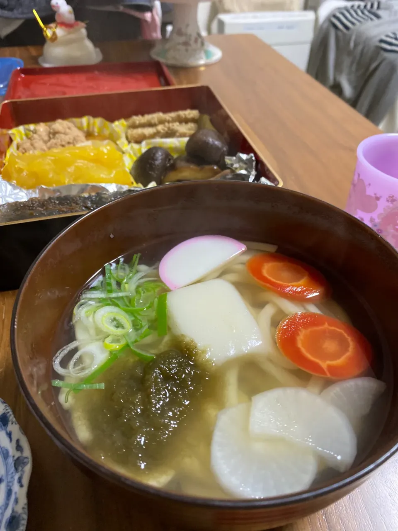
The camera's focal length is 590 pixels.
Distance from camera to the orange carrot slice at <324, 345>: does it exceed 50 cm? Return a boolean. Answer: False
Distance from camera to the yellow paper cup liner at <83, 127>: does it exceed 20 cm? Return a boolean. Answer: True
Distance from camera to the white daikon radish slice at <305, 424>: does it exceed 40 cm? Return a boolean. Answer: False
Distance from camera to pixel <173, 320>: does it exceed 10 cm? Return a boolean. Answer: True
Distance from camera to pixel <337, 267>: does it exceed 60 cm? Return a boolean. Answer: False
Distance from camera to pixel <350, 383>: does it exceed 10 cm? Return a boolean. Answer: True
